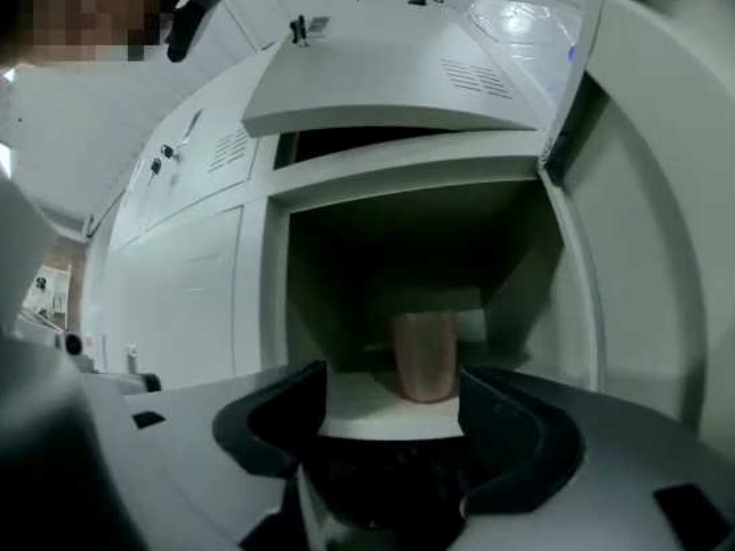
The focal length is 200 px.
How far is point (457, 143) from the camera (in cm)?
14.4
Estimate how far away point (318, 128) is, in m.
0.14
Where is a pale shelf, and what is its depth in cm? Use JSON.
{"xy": [357, 399], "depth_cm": 20.5}
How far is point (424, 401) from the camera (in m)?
0.18
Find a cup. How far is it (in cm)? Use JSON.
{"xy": [425, 357], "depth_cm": 19.1}
